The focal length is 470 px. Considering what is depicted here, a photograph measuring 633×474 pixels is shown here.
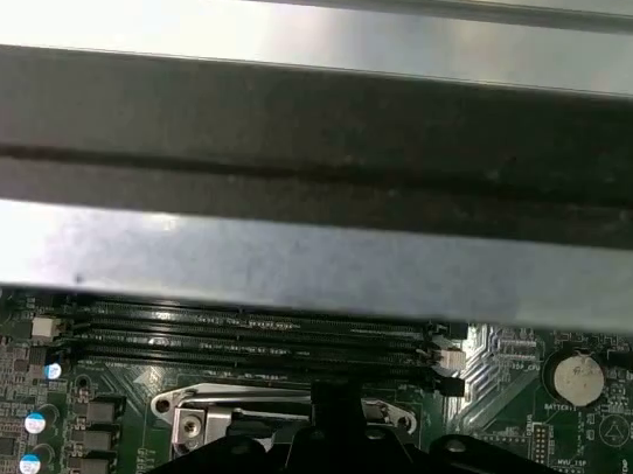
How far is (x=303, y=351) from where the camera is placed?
0.181 m

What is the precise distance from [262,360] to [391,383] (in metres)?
0.051

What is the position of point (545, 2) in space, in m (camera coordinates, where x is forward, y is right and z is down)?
(0.216, 0.109, -0.111)

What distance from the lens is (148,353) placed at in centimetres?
17.9

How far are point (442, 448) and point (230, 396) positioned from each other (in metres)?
0.093

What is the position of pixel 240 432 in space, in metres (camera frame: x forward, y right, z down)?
(0.172, -0.028, 0.073)

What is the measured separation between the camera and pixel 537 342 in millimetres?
187

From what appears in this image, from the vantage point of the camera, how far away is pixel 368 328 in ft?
0.575

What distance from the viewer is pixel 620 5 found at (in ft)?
0.718

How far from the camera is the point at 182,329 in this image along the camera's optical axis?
17.9cm

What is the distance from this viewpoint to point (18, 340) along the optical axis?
0.178 meters

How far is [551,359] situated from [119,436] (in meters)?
0.172

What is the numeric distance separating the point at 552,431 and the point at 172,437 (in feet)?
0.486

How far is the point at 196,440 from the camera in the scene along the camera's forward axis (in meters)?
0.173

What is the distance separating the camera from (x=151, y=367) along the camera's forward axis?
0.179 m

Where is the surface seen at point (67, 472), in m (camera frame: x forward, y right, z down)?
(0.175, -0.095, 0.090)

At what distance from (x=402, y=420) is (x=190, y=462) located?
104 millimetres

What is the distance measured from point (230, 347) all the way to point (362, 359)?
0.051m
